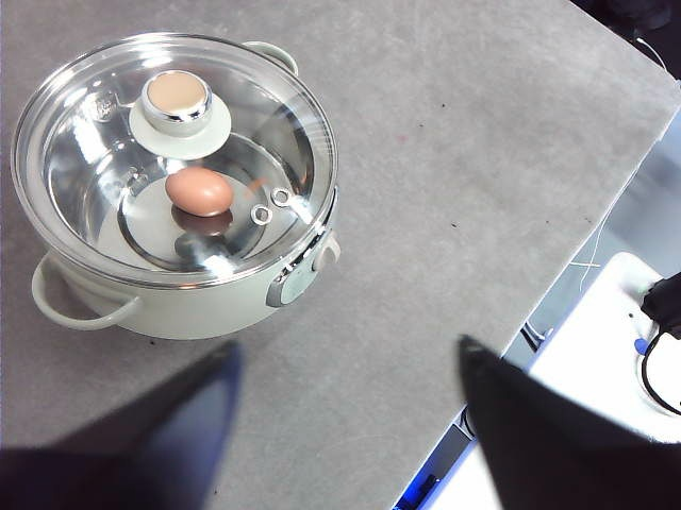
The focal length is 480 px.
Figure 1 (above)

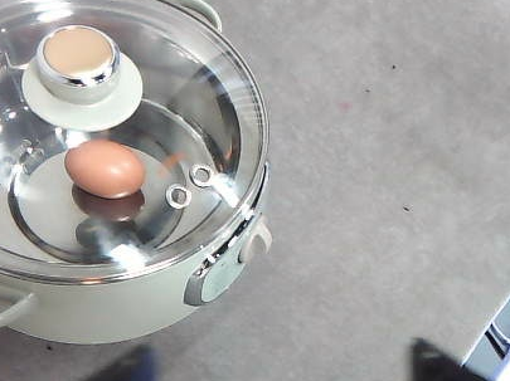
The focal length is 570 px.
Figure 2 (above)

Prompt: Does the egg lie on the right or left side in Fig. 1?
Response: Left.

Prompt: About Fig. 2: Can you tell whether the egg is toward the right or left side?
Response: Left.

